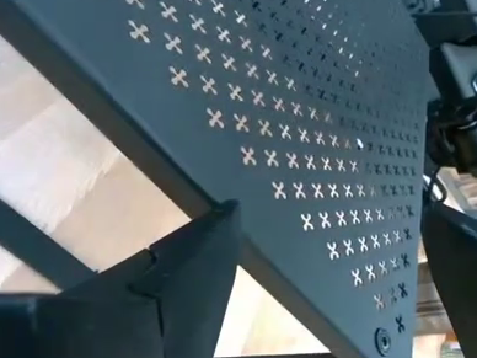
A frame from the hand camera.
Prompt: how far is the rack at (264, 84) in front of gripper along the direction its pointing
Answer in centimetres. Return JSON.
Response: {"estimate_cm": 4.6}

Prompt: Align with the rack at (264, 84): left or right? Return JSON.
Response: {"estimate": "left"}

